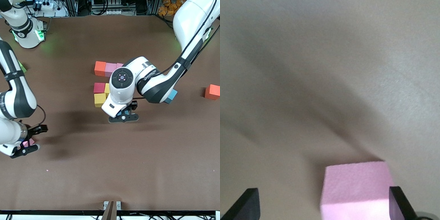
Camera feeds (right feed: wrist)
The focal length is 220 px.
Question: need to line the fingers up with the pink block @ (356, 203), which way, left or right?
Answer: Right.

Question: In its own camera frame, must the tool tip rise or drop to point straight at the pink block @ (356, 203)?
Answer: Down.

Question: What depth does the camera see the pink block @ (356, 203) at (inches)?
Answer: Around 6.6 inches.

